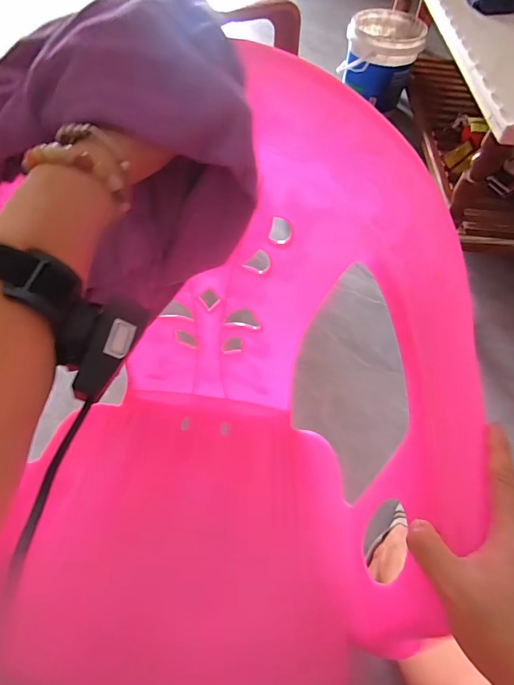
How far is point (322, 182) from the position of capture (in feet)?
1.036

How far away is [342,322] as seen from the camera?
848mm

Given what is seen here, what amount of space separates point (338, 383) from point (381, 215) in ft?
1.847

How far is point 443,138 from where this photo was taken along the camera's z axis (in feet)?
4.003

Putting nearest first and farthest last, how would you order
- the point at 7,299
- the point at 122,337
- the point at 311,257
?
1. the point at 7,299
2. the point at 122,337
3. the point at 311,257

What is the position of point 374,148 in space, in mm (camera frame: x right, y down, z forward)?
(94, -156, 294)

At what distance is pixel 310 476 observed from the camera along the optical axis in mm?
441

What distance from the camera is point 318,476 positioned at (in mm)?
437

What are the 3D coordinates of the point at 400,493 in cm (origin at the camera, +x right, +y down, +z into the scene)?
(12.1, 12.7, 30.8)

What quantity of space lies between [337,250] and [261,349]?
0.478ft

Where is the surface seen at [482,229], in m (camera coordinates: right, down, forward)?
(0.598, -0.300, 0.972)

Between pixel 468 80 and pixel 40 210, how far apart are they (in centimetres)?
81.2

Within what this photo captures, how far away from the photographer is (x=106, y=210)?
0.825 ft

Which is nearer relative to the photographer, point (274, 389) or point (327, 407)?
point (274, 389)

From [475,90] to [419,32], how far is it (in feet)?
3.381

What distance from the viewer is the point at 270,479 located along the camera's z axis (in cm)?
45.9

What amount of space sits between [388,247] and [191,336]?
0.235 m

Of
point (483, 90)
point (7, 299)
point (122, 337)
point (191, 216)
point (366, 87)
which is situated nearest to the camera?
point (7, 299)

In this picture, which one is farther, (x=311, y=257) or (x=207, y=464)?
(x=207, y=464)

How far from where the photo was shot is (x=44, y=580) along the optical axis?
1.241ft

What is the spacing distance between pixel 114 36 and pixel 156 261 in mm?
160

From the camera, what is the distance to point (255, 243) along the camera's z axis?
0.362 m

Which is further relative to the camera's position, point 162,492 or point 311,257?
point 162,492
